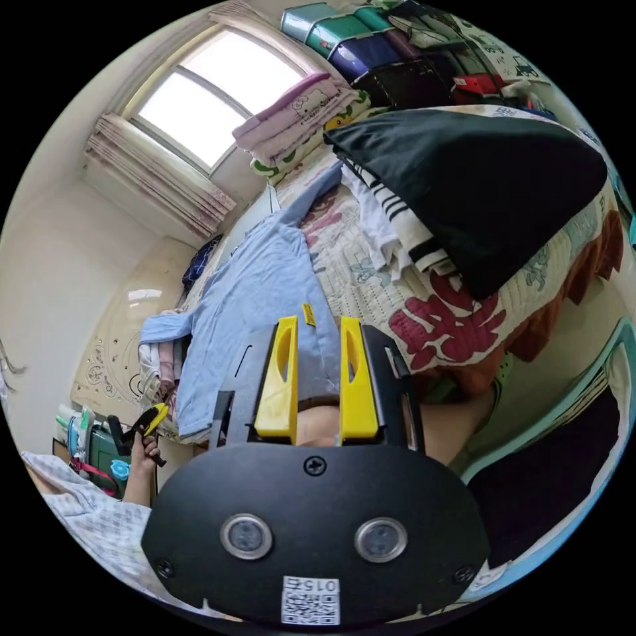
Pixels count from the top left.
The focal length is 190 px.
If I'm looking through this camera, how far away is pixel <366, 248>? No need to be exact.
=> 31 centimeters
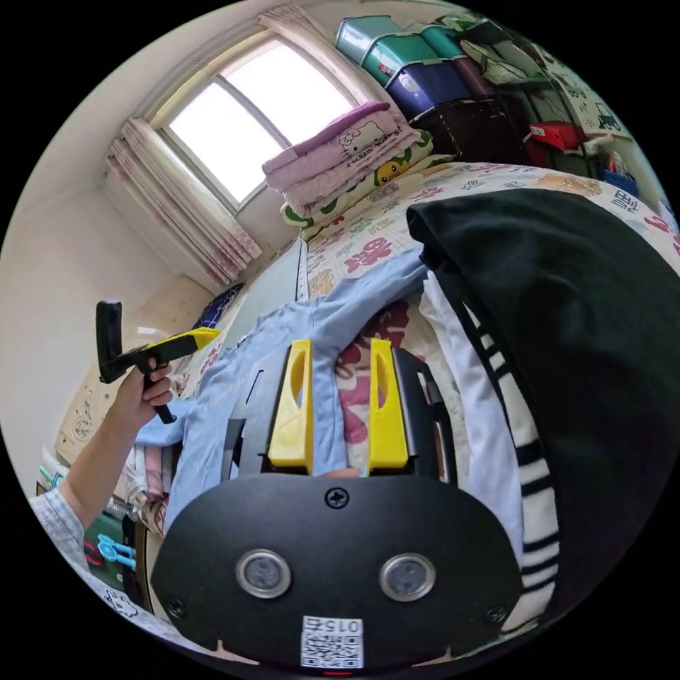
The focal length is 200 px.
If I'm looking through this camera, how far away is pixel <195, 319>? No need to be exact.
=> 193 centimeters
